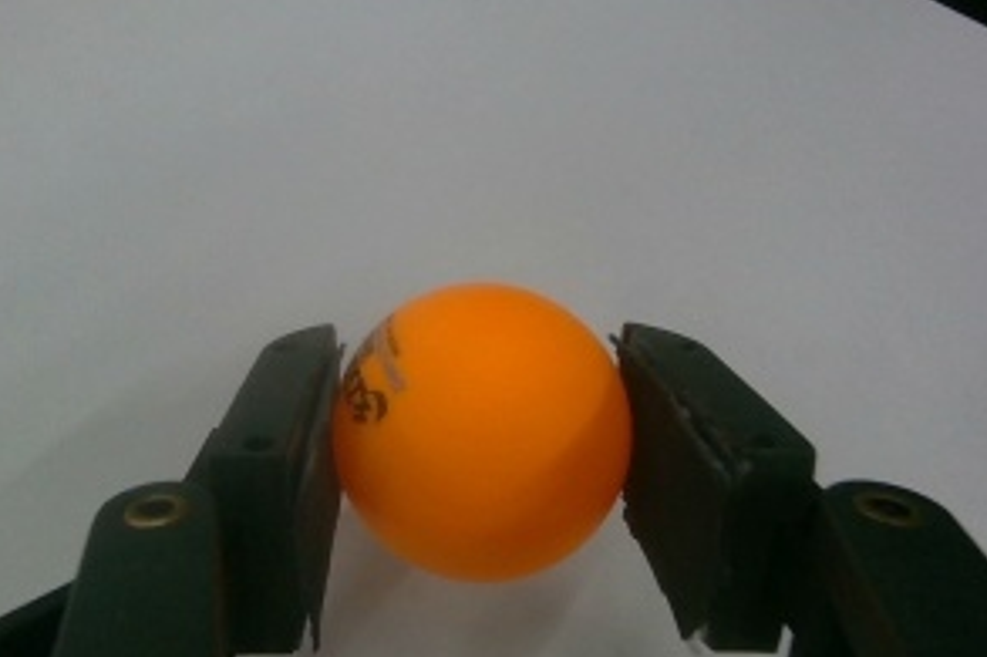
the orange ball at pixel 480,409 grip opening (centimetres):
3.2
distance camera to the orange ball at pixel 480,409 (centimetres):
7.2
